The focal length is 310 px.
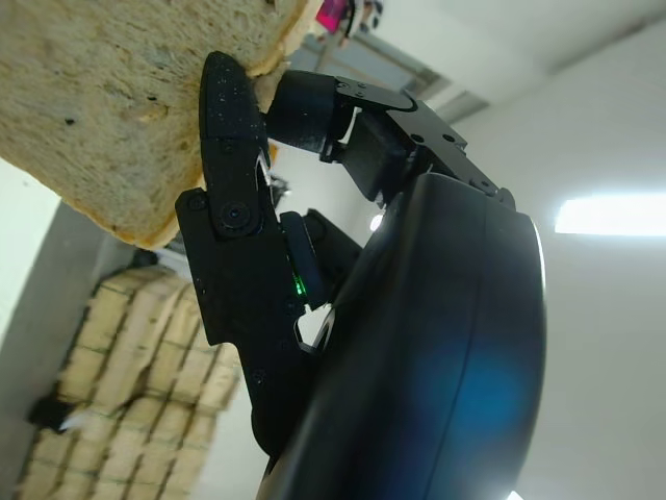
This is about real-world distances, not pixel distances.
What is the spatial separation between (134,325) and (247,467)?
1.658m

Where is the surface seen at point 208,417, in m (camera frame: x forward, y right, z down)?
(2.599, -0.961, 1.418)

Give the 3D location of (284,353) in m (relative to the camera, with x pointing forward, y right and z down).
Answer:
(0.070, -0.009, 0.024)

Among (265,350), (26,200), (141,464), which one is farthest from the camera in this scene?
(141,464)

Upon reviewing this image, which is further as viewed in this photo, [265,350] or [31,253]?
[31,253]

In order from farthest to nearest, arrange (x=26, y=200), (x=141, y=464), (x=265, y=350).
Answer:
(x=141, y=464), (x=26, y=200), (x=265, y=350)

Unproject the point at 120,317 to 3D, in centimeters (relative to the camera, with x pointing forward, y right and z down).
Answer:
(249.3, -162.8, 56.4)

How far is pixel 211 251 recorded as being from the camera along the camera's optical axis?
72mm

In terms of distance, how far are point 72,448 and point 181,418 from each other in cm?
77.7

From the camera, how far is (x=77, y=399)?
2404 mm

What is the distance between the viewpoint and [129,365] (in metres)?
2.490

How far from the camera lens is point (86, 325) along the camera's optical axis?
2.430m

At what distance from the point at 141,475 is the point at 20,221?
284.3 cm

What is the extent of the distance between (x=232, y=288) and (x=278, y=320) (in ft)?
0.042

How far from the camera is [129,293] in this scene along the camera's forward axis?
2.506 meters

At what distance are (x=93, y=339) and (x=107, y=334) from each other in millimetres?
105

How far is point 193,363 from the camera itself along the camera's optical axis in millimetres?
2672

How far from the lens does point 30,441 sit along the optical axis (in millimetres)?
2266

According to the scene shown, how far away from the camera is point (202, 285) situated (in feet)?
0.234

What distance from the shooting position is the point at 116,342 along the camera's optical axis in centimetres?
247.5

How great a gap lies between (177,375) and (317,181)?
2308mm

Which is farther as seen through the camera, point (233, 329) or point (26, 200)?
point (26, 200)
